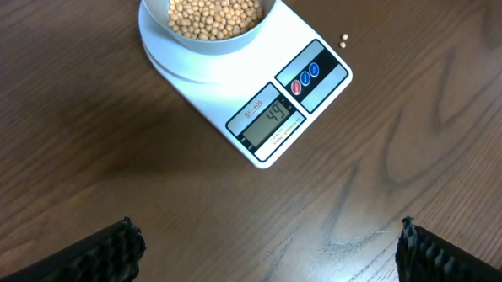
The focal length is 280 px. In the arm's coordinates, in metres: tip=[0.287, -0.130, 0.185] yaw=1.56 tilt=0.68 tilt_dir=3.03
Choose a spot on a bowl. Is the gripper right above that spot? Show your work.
Bowl: pixel (231, 45)
Spot straight below the gripper: (254, 215)
Gap right in the image ≈ -0.026 m
Gap up in the image ≈ 0.146 m
Image right, in the arm's axes = (cos(yaw), sin(yaw)) = (cos(1.56), sin(1.56)) = (0.011, 1.000)
Image up, in the arm's axes = (-sin(yaw), cos(yaw)) = (-1.000, 0.011)
Move = gap right * image right + gap up * image up = -0.026 * (0.011, 1.000) + 0.146 * (-1.000, 0.011) = (-0.146, -0.024) m
Target = tip + move = (0.287, -0.130) + (-0.146, -0.024) = (0.141, -0.154) m
Distance to move = sqrt((-0.146)^2 + (-0.024)^2) = 0.148 m
Lined up (within 0.02 m)? 0.148 >= 0.02, so no
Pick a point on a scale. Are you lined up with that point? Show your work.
Scale: pixel (261, 88)
Spot straight below the gripper: (254, 215)
Gap right in the image ≈ 0.004 m
Gap up in the image ≈ 0.128 m
Image right, in the arm's axes = (cos(yaw), sin(yaw)) = (cos(1.56), sin(1.56)) = (0.011, 1.000)
Image up, in the arm's axes = (-sin(yaw), cos(yaw)) = (-1.000, 0.011)
Move = gap right * image right + gap up * image up = 0.004 * (0.011, 1.000) + 0.128 * (-1.000, 0.011) = (-0.128, 0.005) m
Target = tip + move = (0.287, -0.130) + (-0.128, 0.005) = (0.159, -0.125) m
Distance to move = sqrt((-0.128)^2 + 0.005^2) = 0.128 m
Lined up (within 0.02 m)? 0.128 >= 0.02, so no
